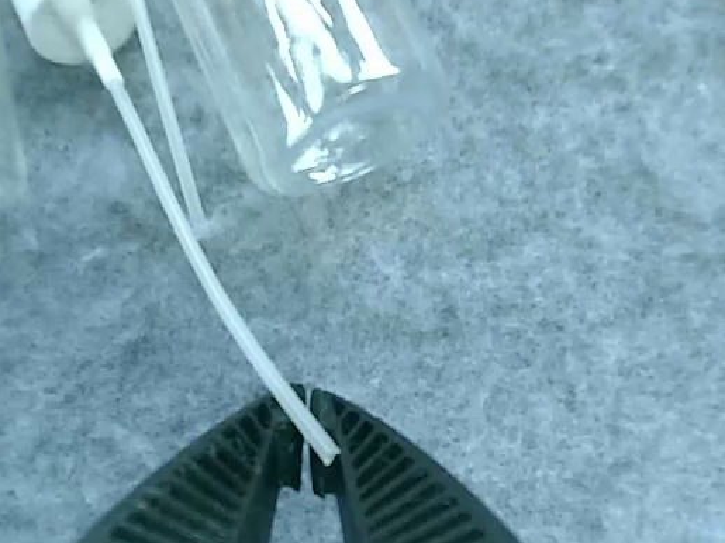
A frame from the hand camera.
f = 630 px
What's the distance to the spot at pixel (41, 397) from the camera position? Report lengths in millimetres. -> Somewhere near 136 millimetres.
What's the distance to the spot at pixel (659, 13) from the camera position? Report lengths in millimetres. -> Somewhere near 149 millimetres.
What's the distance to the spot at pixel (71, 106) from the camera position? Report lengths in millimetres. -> Somewhere near 148 millimetres.
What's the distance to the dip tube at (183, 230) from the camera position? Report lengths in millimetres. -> Somewhere near 140 millimetres.
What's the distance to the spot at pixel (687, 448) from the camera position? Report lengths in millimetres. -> Somewhere near 132 millimetres.
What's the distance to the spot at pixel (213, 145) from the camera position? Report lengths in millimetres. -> Somewhere near 145 millimetres.
